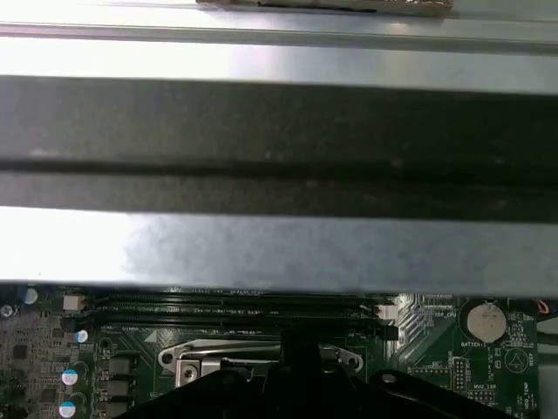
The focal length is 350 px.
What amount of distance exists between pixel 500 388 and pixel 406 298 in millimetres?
66

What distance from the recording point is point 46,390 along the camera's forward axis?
0.170 metres

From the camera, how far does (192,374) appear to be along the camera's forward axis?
166mm

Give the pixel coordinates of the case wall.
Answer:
[279,131]

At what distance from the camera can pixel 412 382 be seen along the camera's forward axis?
10.4 centimetres

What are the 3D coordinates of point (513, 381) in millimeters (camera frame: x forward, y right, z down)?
(175, 122, 86)

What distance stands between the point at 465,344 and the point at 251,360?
0.110 meters

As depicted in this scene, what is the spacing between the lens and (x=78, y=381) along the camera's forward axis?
169mm

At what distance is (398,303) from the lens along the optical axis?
0.163 metres

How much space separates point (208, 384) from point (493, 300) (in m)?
0.151

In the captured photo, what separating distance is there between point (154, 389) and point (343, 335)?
0.098 meters

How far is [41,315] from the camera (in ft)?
0.569

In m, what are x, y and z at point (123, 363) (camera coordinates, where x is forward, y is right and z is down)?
(0.165, -0.074, 0.072)

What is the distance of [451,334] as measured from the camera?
177mm

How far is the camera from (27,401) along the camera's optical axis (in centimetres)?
17.0
